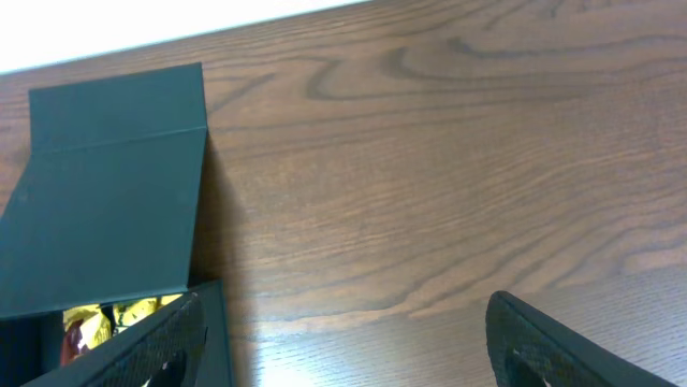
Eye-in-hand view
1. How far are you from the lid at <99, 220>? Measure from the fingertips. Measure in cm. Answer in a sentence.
Right now, the lid is 32.8 cm from the gripper tips.
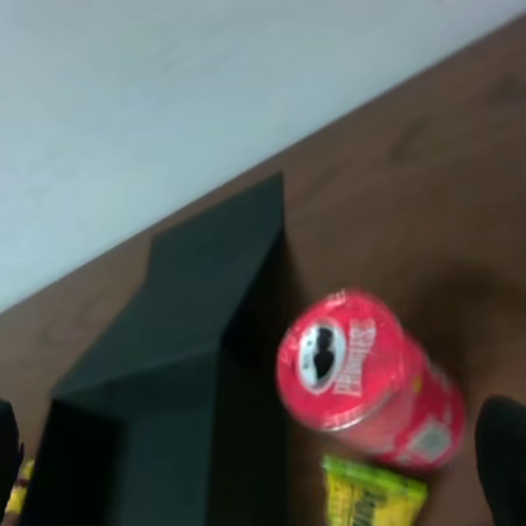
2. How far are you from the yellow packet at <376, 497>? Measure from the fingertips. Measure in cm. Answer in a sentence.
Right now, the yellow packet at <376, 497> is 19.9 cm from the gripper tips.
